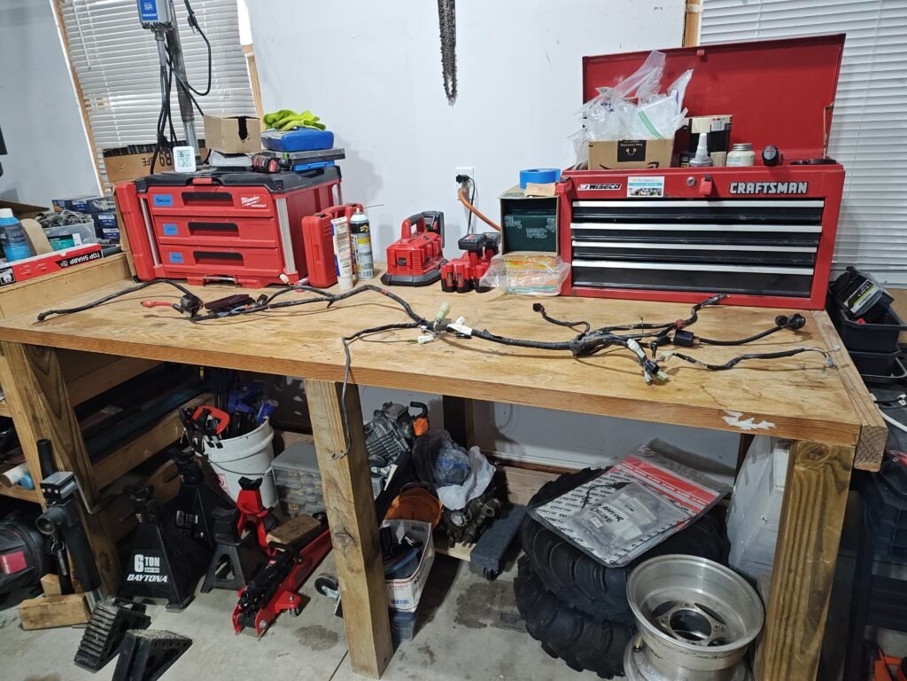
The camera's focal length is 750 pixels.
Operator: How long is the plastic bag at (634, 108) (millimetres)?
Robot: Maybe 341 mm.
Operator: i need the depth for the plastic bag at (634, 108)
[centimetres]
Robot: 186.6 cm or so.
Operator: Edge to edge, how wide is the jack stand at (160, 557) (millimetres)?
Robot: 230 mm or so.
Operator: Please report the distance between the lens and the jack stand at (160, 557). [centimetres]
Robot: Estimated at 220.6 cm.
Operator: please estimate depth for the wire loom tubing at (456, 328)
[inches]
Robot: About 65.8 in.
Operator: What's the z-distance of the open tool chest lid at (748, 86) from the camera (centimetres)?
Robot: The camera is 187.5 cm from the open tool chest lid at (748, 86).
